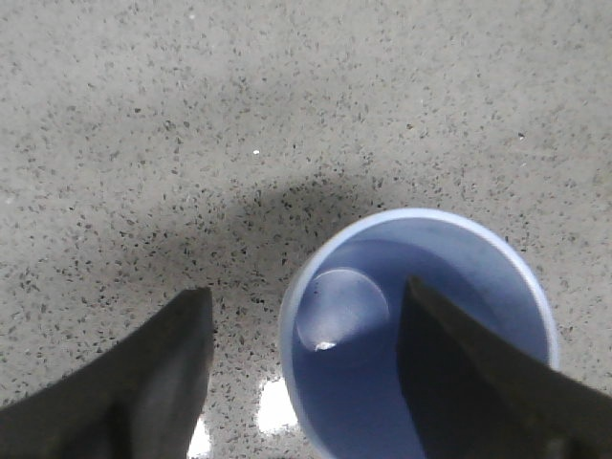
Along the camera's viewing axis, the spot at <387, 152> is 24.9 centimetres out.
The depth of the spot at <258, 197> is 23.5 centimetres.
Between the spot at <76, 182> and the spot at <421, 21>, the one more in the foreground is the spot at <76, 182>.
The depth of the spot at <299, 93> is 24.7 centimetres.
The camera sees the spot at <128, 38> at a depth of 23.8 centimetres.
